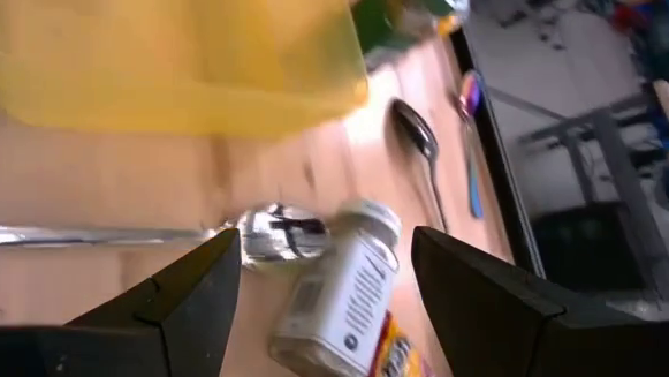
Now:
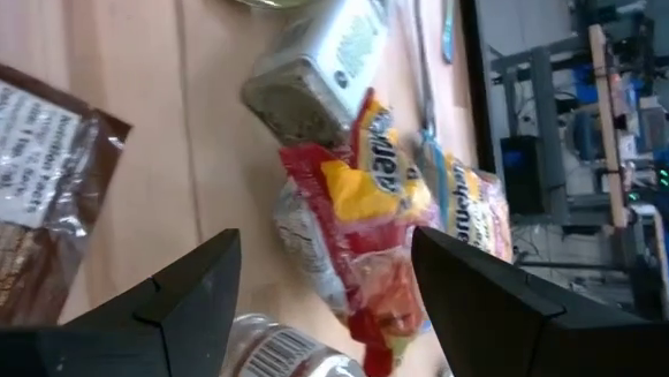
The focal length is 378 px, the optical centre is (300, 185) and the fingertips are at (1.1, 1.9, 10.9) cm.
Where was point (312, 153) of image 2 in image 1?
out of view
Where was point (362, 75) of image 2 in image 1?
[372, 323]
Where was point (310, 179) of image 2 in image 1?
out of view
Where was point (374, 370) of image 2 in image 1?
out of view
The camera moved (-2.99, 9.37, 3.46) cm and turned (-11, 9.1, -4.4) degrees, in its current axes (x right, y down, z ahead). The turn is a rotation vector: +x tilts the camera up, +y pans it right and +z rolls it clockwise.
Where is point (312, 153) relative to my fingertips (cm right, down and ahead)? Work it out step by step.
Match in image 1: out of view, so can't triangulate
Depth ≈ 15.7 cm
Right of the camera = (x - centre x) * depth / focal length = (312 - 300) * 15.7 / 378 = 0.5 cm
Down from the camera = (y - centre y) * depth / focal length = (153 - 185) * 15.7 / 378 = -1.3 cm
Offset = (right, down, depth) - fingertips = (0.5, -1.3, 15.7) - (1.1, 1.9, 10.9) = (-0.6, -3.2, 4.8) cm
Is that point where the fingertips would close? no
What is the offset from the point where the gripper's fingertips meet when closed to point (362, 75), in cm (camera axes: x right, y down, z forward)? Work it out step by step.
Match in image 1: (372, 323)
Lens distortion: small
Without the rotation = (372, 323) rotated by (11, -9.1, 4.4) degrees = (302, 246)
Disparity in y = 246 - 75 = 171 px
Pixels from centre = 246 - 185 = 61 px
Depth = (focal length * move down - pixels from centre * move ahead) / disparity = (378 * 9.37 - 61 * 3.46) / 171 = (3541.86 - 211.06) / 171 = 3330.8 / 171 = 19.5 cm
Right of the camera = (x - centre x) * depth / focal length = (362 - 300) * 19.5 / 378 = 3.2 cm
Down from the camera = (y - centre y) * depth / focal length = (75 - 185) * 19.5 / 378 = -5.7 cm
Offset = (right, down, depth) - fingertips = (3.2, -5.7, 19.5) - (1.1, 1.9, 10.9) = (2.1, -7.6, 8.6) cm
Is that point where the fingertips would close? no
